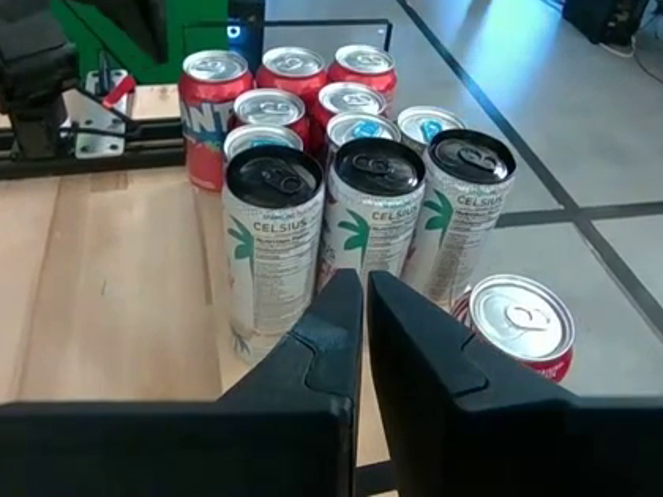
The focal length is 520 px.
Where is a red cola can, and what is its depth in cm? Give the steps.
Position in the image: (291, 71)
Edges: (262, 59), (322, 86)
Size in pixels = √((322 - 262)² + (86 - 59)²) = 66 px
True size ≈ 6.0 cm
Distance from the camera = focal length · true size / size in pixels = 520 · 6.0 / 66 = 47.3 cm
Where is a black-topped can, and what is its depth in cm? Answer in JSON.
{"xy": [376, 174], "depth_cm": 29.3}
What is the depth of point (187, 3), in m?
1.453
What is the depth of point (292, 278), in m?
0.293
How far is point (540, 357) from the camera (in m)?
0.248
